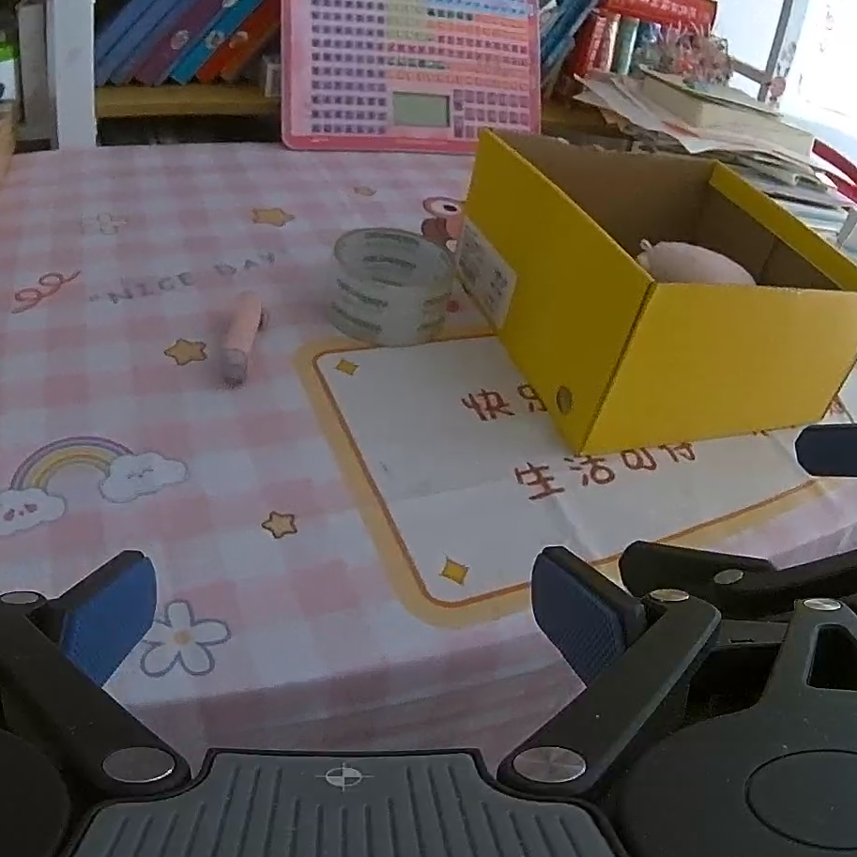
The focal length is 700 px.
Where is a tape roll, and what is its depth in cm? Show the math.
Location: (389, 291)
Endpoints: (335, 283), (451, 291)
Span in the image = sqrt((451 - 335)^2 + (291 - 283)^2) = 116 px
True span: about 7.4 cm
Depth = focal length * true span / span in the image = 700 * 7.4 / 116 = 44.7 cm
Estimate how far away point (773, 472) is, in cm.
40.0
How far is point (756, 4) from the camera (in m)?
1.022
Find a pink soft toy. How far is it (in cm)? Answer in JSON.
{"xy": [670, 261], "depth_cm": 48.0}
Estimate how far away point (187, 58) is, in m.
0.718
